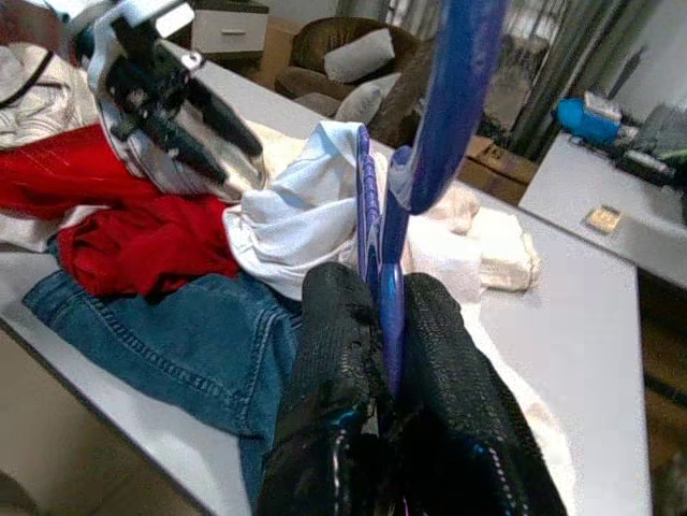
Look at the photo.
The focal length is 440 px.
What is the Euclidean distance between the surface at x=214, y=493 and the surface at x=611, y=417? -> ~0.38 m
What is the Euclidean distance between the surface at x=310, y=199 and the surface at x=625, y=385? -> ~0.42 m
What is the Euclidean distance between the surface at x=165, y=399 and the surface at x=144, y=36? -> ~0.25 m
